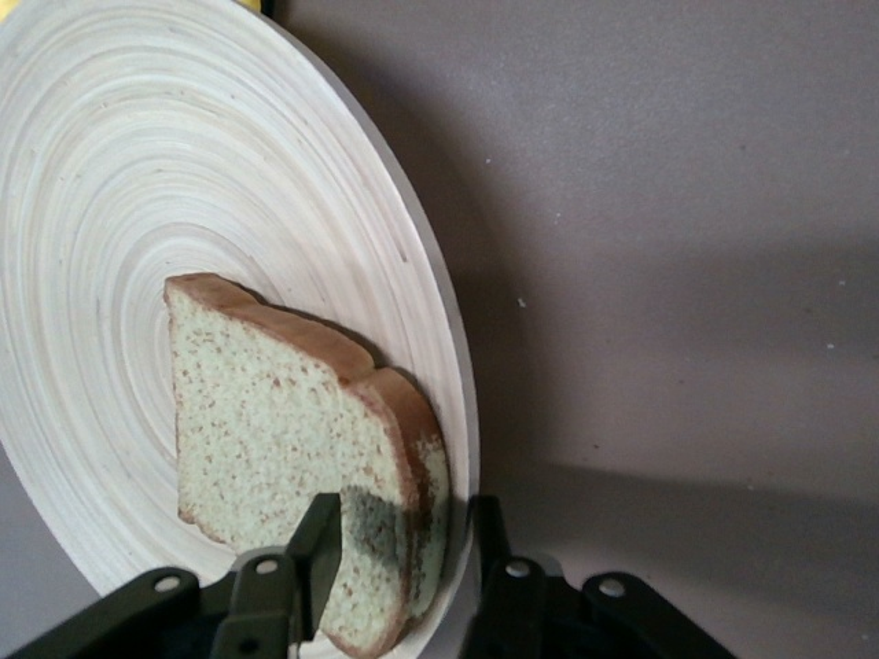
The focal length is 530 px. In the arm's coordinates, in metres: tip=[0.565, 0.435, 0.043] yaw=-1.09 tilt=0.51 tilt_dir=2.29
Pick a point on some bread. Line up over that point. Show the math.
Bread: at (289, 440)
Going straight down, the gripper lands at: (408, 525)
Error right in the image: about -0.044 m
Error up in the image: about 0.021 m
Image right, in the arm's axes = (cos(yaw), sin(yaw)) = (cos(-1.09), sin(-1.09)) = (0.462, -0.887)
Image up, in the arm's axes = (-sin(yaw), cos(yaw)) = (0.887, 0.462)
Move = error right * image right + error up * image up = -0.044 * (0.462, -0.887) + 0.021 * (0.887, 0.462) = (-0.002, 0.049) m
Goal = tip + move = (0.565, 0.435) + (-0.002, 0.049) = (0.563, 0.484) m
Length of the move = sqrt((-0.002)^2 + 0.049^2) = 0.049 m
Already lined up (within 0.02 m)? 0.049 >= 0.02, so no
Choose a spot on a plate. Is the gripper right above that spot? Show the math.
Plate: at (165, 151)
Going straight down, the gripper lands at: (408, 525)
Error right in the image: about -0.132 m
Error up in the image: about 0.119 m
Image right, in the arm's axes = (cos(yaw), sin(yaw)) = (cos(-1.09), sin(-1.09)) = (0.462, -0.887)
Image up, in the arm's axes = (-sin(yaw), cos(yaw)) = (0.887, 0.462)
Move = error right * image right + error up * image up = -0.132 * (0.462, -0.887) + 0.119 * (0.887, 0.462) = (0.045, 0.172) m
Goal = tip + move = (0.565, 0.435) + (0.045, 0.172) = (0.610, 0.607) m
Length of the move = sqrt(0.045^2 + 0.172^2) = 0.178 m
Lined up (within 0.02 m)? 0.178 >= 0.02, so no
